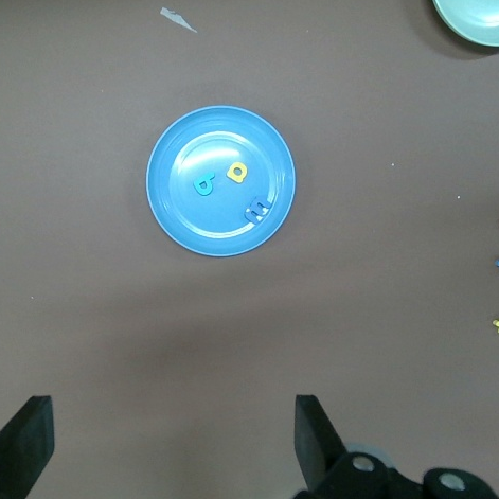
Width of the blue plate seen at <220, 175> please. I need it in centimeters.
~19.8 cm
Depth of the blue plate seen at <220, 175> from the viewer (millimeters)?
~559 mm
